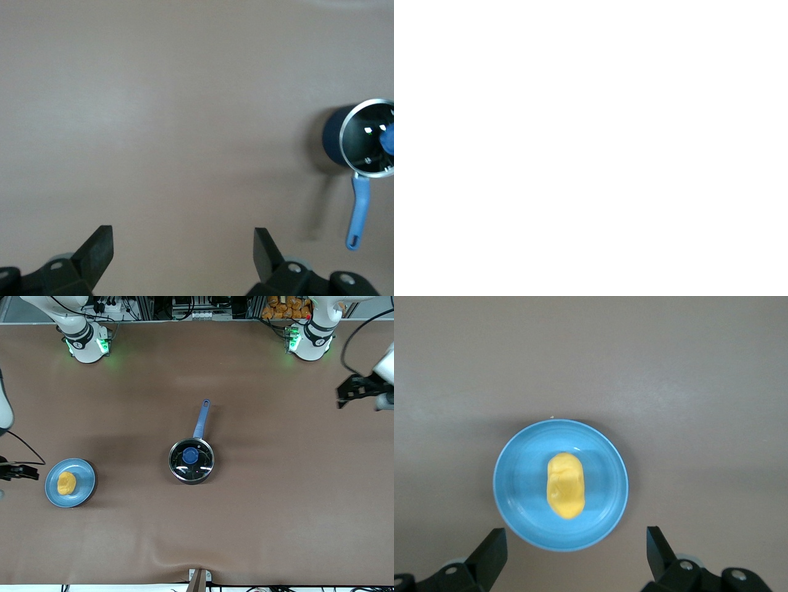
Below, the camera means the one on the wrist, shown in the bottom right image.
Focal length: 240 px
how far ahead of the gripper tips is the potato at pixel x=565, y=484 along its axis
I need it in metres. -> 0.144 m
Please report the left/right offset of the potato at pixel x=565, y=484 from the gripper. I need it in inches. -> left 0.9 in
